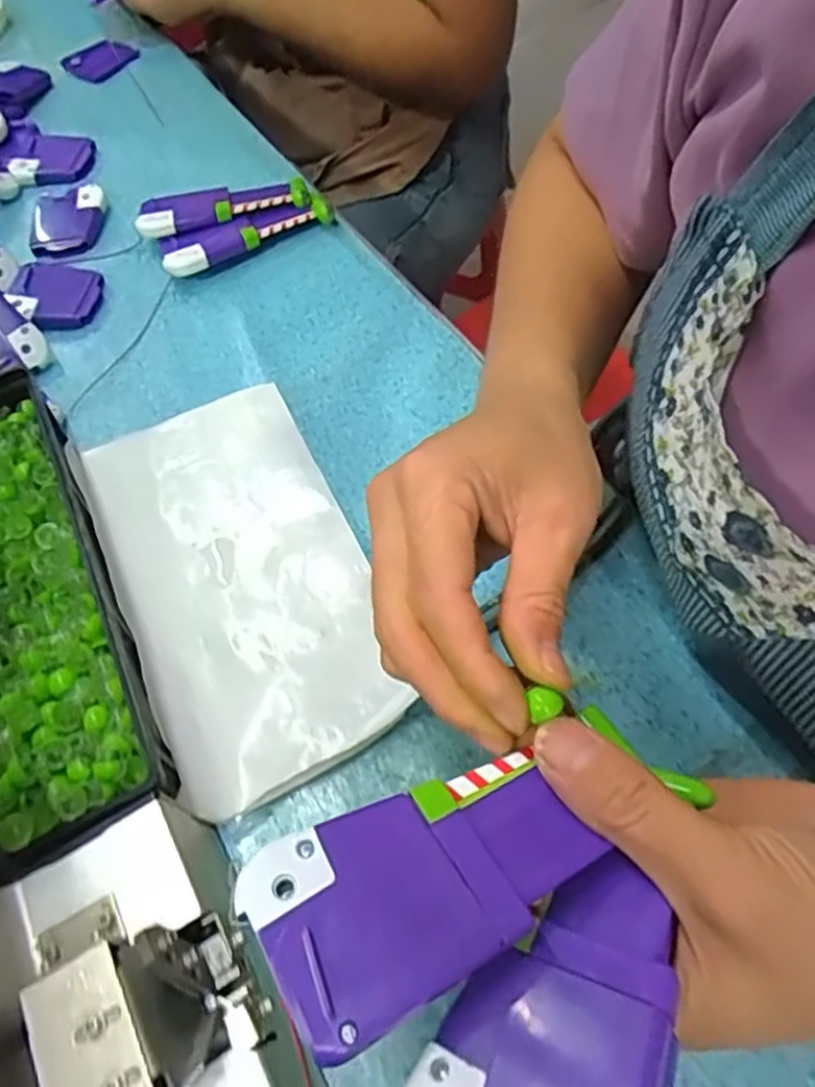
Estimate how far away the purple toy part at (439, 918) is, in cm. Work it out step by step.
Opposite edges: (272, 979), (552, 788)
Real size ≈ 9.2 cm
Size in pixels = √((552 − 272)² + (979 − 788)²) = 339 px
Focal length ≈ 720 px
Depth = focal length × real size ÷ size in pixels = 720 × 9.2 ÷ 339 = 19.5 cm
